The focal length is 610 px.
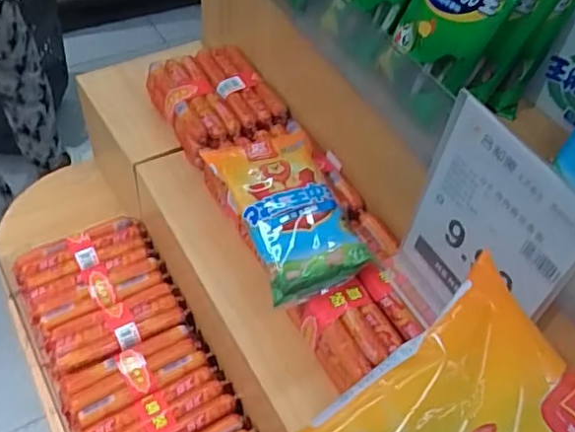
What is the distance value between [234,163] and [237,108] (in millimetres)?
151

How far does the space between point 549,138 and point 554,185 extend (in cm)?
24.5

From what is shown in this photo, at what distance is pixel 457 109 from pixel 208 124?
362mm

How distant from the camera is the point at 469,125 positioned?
1.536ft

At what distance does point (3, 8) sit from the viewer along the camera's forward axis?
128.9 centimetres

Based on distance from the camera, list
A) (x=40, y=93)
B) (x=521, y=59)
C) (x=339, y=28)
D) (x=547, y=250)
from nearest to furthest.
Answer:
(x=547, y=250)
(x=521, y=59)
(x=339, y=28)
(x=40, y=93)

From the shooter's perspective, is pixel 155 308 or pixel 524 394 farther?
pixel 155 308

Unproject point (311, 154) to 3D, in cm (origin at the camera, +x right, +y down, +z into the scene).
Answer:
(2.9, -7.3, 71.8)

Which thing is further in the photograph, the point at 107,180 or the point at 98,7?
the point at 98,7

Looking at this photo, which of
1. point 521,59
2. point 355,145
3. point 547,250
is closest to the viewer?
point 547,250

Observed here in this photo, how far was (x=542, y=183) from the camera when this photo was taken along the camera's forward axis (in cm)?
42.6

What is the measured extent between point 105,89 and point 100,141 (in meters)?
0.14

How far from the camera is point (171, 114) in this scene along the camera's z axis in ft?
2.60

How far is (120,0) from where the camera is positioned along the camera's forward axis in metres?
2.72

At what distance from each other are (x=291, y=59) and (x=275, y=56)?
0.127 ft

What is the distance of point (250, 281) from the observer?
69.8cm

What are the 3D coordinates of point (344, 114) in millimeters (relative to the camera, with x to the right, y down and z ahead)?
(104, -185, 1112)

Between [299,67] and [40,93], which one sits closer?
[299,67]

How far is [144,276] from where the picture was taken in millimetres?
809

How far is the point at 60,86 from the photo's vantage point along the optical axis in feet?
6.96

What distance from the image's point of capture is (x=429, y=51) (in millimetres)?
547

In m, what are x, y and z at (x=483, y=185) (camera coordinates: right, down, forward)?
(0.156, -0.024, 0.480)

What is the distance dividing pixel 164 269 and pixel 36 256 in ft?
0.56
